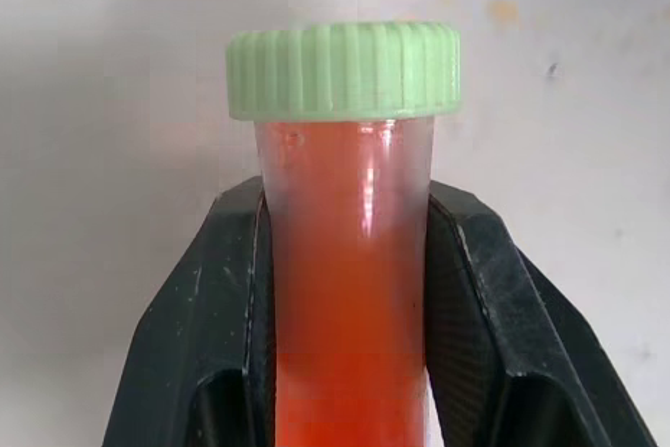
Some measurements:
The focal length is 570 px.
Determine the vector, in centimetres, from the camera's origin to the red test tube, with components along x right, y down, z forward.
(0.8, 1.7, 7.7)
